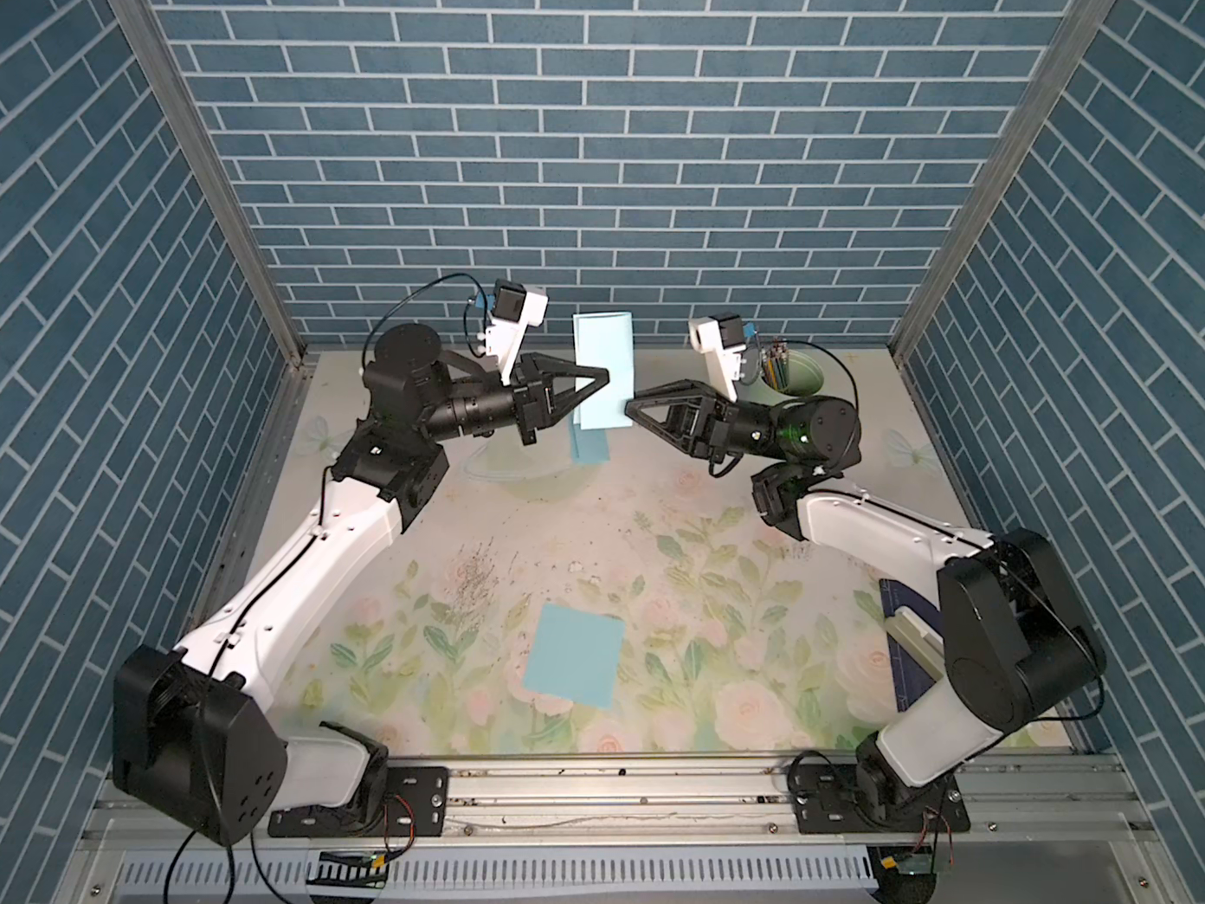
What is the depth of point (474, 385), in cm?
60.3
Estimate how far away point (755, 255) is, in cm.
110.9
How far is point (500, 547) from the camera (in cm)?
97.0
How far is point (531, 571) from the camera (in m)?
0.943
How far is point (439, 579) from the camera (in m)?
0.930
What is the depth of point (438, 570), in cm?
94.0
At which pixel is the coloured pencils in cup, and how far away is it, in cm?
(772, 358), 98.1 cm
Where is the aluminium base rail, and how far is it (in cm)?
(1105, 800), 76.4 cm
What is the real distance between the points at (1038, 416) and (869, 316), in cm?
37.5
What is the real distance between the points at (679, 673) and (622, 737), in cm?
11.0
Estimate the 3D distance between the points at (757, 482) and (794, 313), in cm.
62.8
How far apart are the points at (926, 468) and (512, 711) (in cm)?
77.1
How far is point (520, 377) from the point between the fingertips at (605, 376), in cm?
10.0
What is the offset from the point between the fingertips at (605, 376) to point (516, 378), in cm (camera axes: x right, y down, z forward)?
-8.5, 0.5, -6.3
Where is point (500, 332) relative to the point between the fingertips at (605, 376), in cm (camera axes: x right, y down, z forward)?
-10.0, -3.8, -5.4
